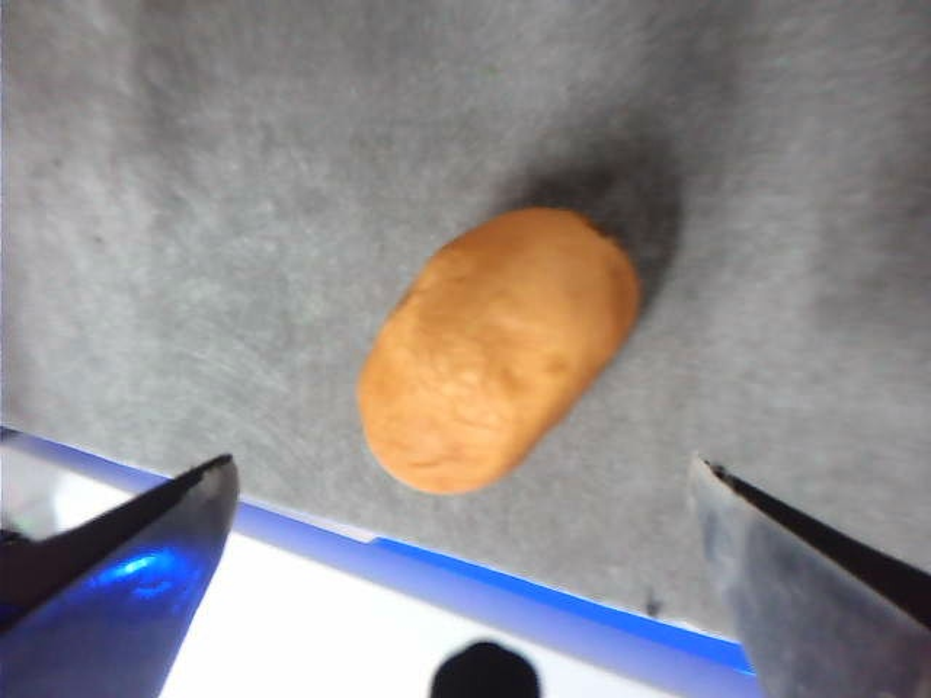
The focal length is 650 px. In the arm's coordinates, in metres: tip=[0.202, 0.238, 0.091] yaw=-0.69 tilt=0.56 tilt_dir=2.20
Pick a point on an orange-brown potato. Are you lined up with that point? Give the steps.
Orange-brown potato: pixel (505, 326)
Where the gripper would land: (561, 415)
Gap right in the picture ≈ -0.012 m
Gap up in the picture ≈ 0.024 m
Picture right, in the arm's axes = (cos(yaw), sin(yaw)) = (cos(-0.69), sin(-0.69)) = (0.771, -0.637)
Picture up, in the arm's axes = (-sin(yaw), cos(yaw)) = (0.637, 0.771)
Move = gap right · picture right + gap up · picture up = -0.012 · (0.771, -0.637) + 0.024 · (0.637, 0.771) = (0.006, 0.026) m
New position = tip + move = (0.202, 0.238) + (0.006, 0.026) = (0.208, 0.264) m
Length of the move = √(0.006² + 0.026²) = 0.027 m
Lined up (within 0.02 m)? 0.027 ≥ 0.02, so no
